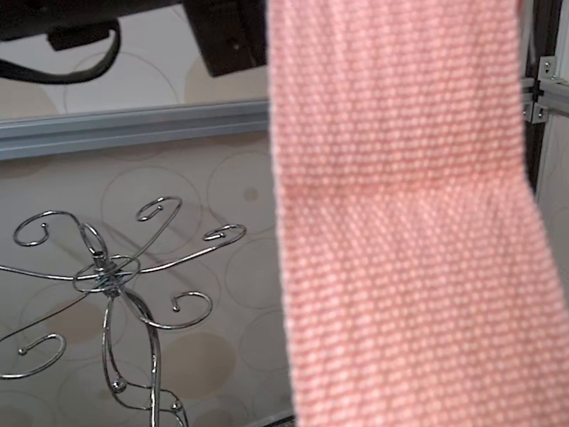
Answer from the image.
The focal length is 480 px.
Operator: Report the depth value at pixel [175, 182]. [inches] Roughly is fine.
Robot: 24
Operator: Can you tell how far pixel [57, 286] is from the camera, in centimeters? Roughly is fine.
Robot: 63
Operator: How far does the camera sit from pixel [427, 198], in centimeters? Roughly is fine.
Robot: 6
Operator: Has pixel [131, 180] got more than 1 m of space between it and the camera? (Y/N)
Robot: N
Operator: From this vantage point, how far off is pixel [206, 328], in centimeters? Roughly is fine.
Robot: 70
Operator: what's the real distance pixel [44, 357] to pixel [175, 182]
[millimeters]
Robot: 255
